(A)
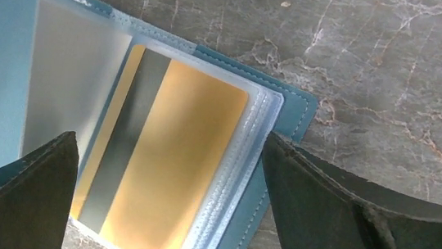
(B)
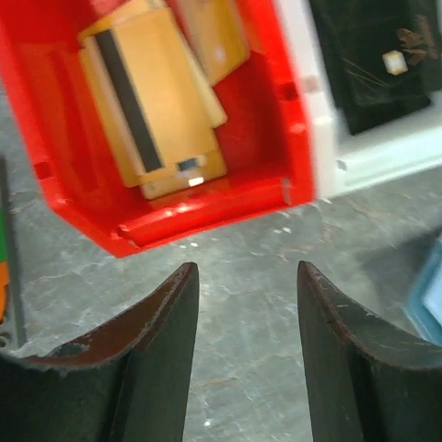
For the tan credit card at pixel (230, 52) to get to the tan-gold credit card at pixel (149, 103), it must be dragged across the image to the left.
